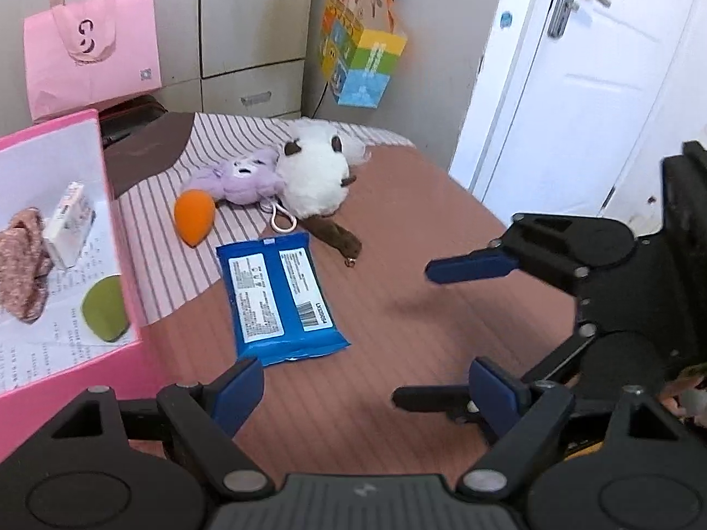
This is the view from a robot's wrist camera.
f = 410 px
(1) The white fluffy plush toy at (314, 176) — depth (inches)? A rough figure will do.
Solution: That's 15 in.
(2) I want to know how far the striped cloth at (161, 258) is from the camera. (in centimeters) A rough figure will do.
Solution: I'd estimate 34 cm.
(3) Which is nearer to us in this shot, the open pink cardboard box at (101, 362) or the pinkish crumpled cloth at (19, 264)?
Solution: That would be the open pink cardboard box.
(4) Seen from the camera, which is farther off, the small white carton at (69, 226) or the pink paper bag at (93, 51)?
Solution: The pink paper bag is more distant.
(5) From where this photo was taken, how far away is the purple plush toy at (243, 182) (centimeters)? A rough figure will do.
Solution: The depth is 38 cm.
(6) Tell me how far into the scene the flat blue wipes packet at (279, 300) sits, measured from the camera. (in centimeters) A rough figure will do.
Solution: It's about 31 cm away.
